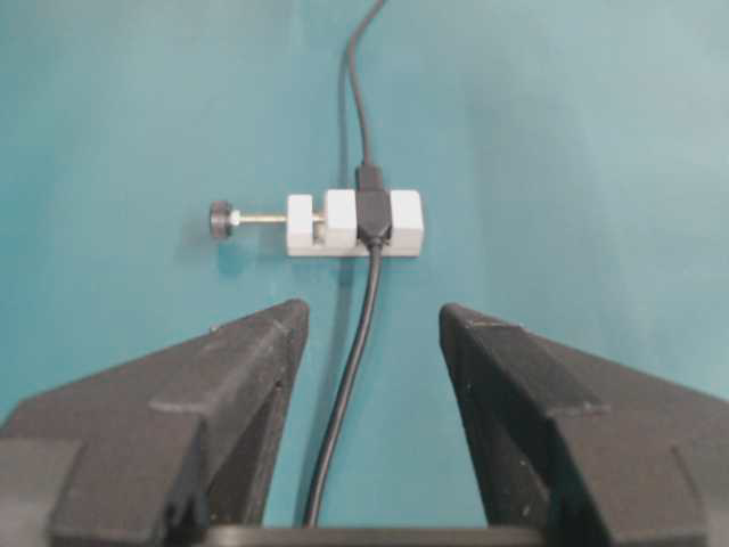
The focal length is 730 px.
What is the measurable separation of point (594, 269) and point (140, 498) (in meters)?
0.311

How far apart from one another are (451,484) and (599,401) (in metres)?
0.205

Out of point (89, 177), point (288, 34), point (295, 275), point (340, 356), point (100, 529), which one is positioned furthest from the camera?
point (288, 34)

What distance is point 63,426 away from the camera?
0.077 meters

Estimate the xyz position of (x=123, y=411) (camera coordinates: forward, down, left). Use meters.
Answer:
(0.081, 0.016, 0.025)

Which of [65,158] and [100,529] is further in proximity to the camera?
[65,158]

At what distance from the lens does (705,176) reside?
390mm

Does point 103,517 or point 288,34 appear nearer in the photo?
point 103,517

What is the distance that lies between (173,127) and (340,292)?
14.4 centimetres

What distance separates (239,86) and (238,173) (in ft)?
0.237

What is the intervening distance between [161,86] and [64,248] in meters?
0.126

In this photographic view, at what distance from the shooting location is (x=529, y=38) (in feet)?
1.517

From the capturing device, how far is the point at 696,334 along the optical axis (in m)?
0.325

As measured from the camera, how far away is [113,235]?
1.145 feet

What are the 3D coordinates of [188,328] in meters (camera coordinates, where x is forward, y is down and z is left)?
(0.317, 0.026, 0.071)

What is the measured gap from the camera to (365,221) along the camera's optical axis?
1.074 feet

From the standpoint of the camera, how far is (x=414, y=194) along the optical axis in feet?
1.102

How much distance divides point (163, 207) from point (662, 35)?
338 millimetres

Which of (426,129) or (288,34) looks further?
(288,34)

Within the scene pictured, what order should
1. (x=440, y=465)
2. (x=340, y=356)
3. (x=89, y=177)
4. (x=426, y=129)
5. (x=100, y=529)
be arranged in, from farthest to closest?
(x=426, y=129) → (x=89, y=177) → (x=340, y=356) → (x=440, y=465) → (x=100, y=529)

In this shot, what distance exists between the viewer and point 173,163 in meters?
0.381

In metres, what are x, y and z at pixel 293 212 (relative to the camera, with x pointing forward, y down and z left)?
(0.335, -0.026, 0.027)

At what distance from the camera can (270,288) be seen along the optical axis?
33.2cm
